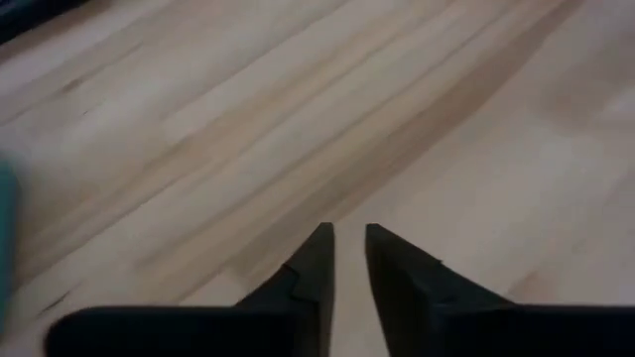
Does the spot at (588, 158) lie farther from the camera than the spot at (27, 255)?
Yes

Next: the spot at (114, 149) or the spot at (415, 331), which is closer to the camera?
spot at (415, 331)

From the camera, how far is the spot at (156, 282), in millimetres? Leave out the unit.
208

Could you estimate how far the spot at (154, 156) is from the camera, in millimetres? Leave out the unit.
231

